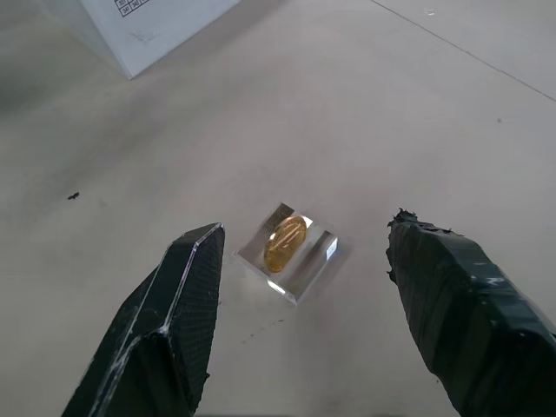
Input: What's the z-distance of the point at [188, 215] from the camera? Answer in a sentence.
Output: The distance between the lens and the point at [188, 215] is 15.3 centimetres.
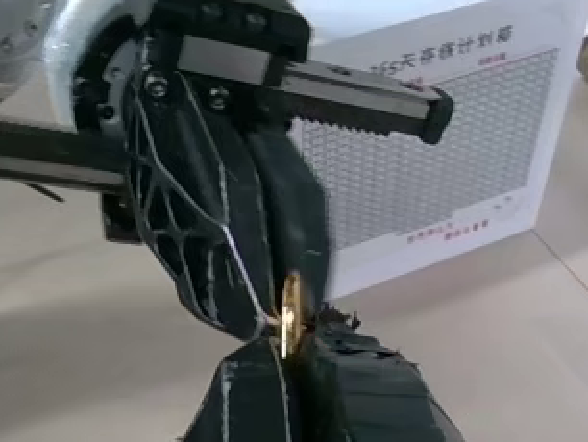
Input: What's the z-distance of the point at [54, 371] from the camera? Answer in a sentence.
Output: The distance between the lens and the point at [54, 371] is 34.3 centimetres.
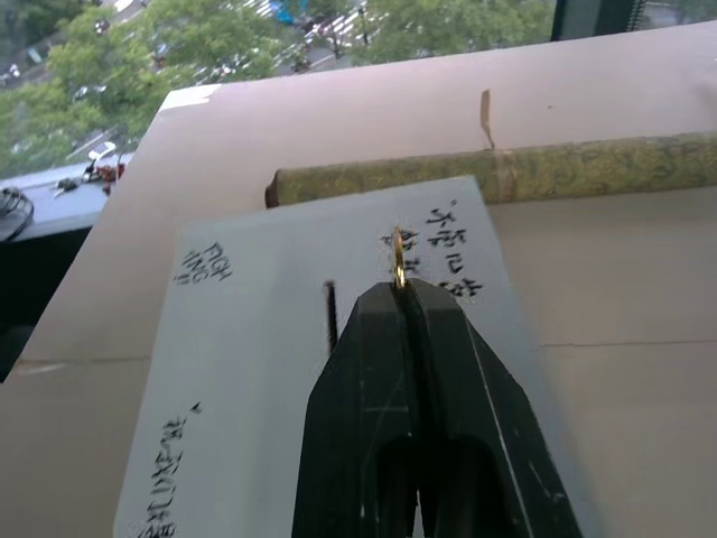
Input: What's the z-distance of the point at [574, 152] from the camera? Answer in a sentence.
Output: The distance between the lens and the point at [574, 152] is 30.7 centimetres.
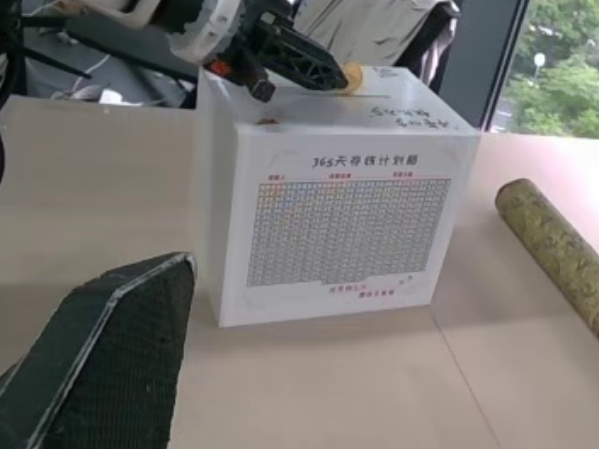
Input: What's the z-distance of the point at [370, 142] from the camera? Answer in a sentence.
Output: The distance between the lens and the point at [370, 142] is 40.1 centimetres.
